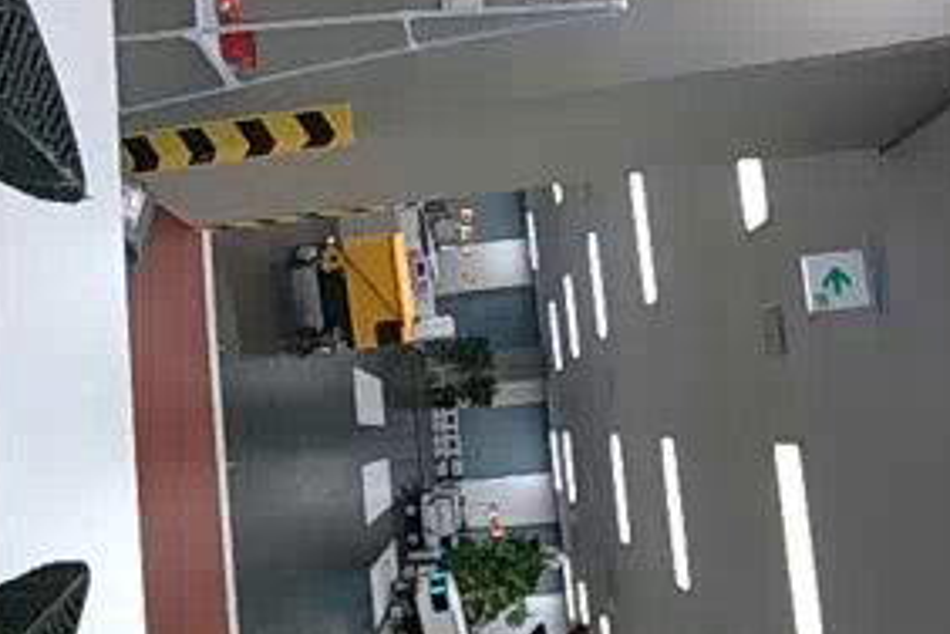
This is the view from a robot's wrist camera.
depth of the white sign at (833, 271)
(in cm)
283.4 cm
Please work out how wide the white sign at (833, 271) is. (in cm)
22.5 cm
